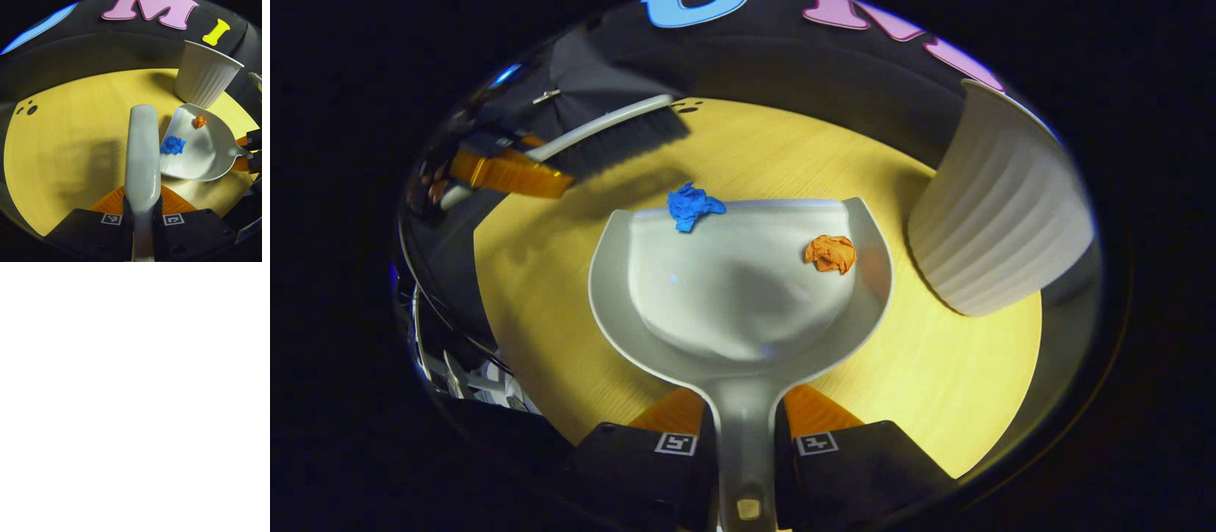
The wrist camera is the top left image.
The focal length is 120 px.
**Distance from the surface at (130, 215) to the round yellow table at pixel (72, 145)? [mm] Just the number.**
204

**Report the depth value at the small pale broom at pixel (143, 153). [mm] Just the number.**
116

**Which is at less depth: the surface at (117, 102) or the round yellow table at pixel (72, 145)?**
round yellow table at pixel (72, 145)

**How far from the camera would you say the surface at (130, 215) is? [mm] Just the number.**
74

